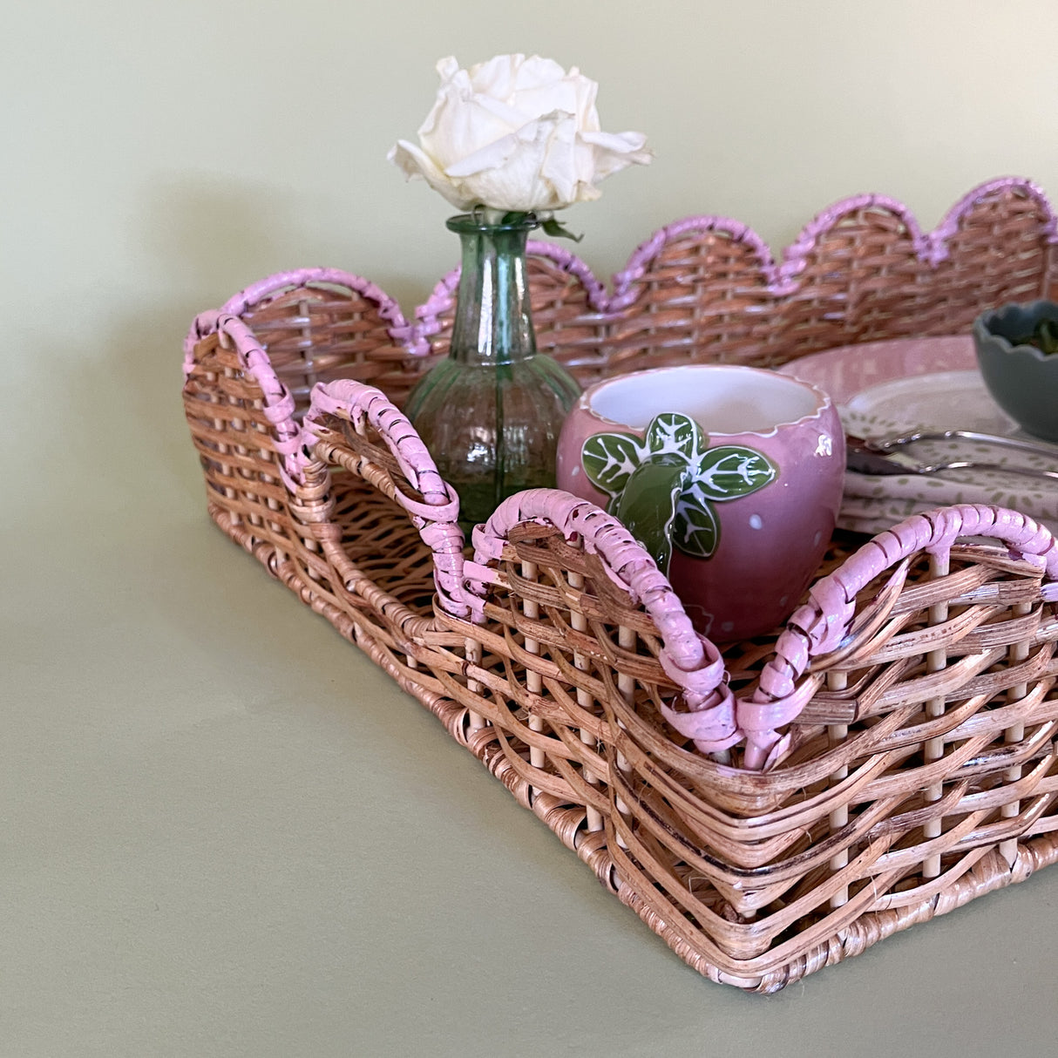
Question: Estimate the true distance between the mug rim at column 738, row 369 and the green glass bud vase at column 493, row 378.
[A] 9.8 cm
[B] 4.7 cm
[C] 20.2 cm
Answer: [A]

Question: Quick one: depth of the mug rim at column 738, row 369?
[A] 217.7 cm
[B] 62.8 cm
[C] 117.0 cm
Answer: [B]

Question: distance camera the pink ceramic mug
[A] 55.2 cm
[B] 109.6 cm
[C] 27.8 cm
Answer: [A]

